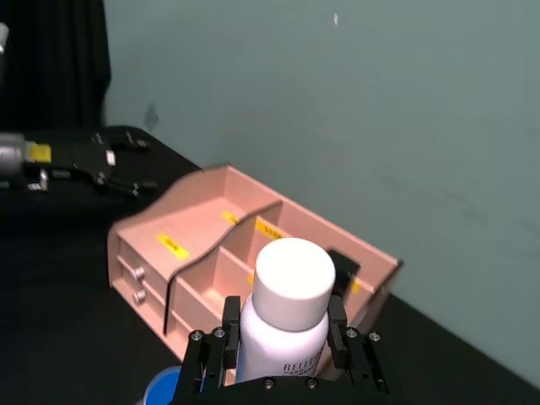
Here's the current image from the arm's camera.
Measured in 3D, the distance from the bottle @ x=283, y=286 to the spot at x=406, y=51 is forty-four centimetres.
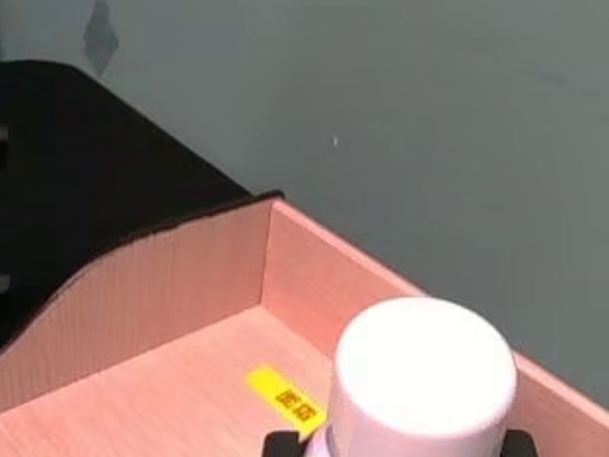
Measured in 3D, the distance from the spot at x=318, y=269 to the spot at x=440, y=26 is twenty centimetres.
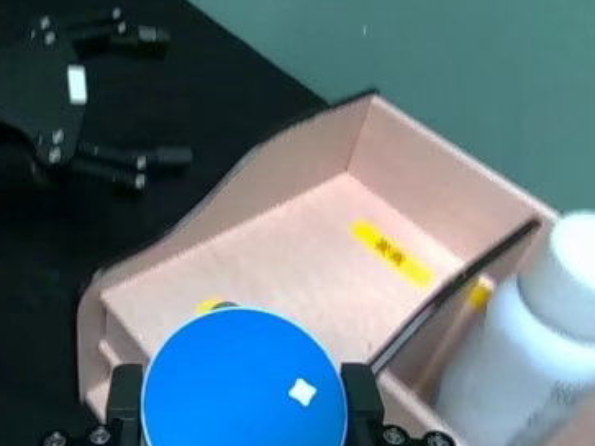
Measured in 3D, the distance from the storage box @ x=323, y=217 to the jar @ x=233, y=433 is twenty-two centimetres.
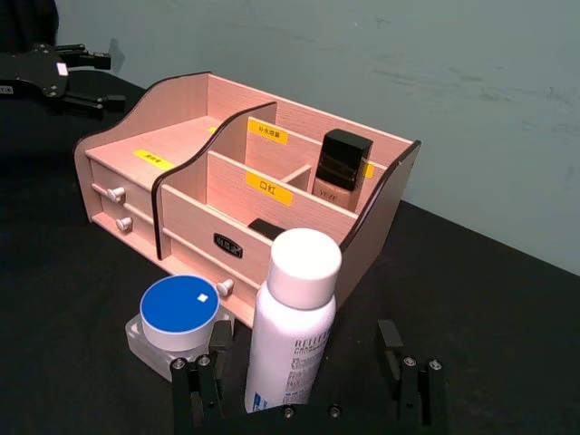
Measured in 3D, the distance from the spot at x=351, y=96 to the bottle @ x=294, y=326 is forty-three centimetres.
